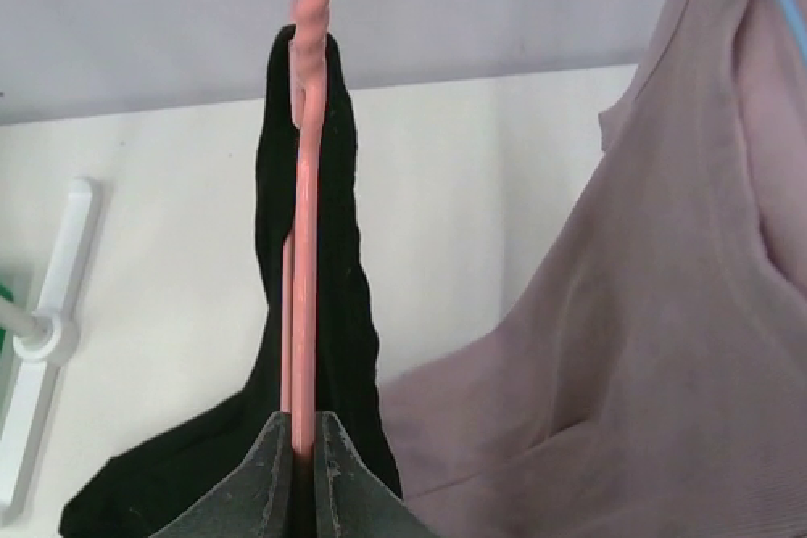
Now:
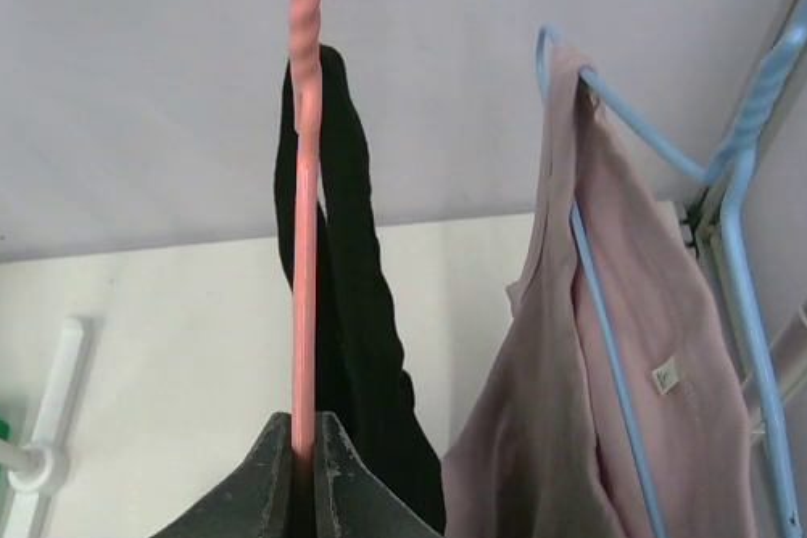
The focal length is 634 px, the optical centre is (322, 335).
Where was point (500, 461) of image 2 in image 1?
[569, 317]
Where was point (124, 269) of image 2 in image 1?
[136, 131]
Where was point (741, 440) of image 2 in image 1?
out of view
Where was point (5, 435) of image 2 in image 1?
[9, 298]
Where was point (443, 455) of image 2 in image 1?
[490, 333]
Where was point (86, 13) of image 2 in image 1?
out of view
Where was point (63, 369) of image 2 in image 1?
[71, 234]
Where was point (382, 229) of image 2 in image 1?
[426, 86]
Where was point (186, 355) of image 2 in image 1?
[205, 221]
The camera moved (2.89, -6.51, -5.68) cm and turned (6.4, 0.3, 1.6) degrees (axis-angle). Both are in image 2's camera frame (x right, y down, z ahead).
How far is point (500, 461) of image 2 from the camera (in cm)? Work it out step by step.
In image 1: (569, 317)
Lens distortion: small
With the camera's turn undone = (569, 317) rotated by (-6.4, -0.3, -1.6) degrees = (566, 381)
Parallax in y = 381 - 461 = -80 px
Pixels from centre = 381 - 335 = 46 px
Depth = (focal length * move down - pixels from centre * move ahead) / parallax = (634 * (-6.51) - 46 * (-5.68)) / (-80) = (-4127.34 - (-261.28)) / (-80) = -3866.06 / (-80) = 48.3 cm
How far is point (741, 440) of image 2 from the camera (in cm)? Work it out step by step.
In image 1: out of view, so can't triangulate
Depth by eye: about 21.6 cm
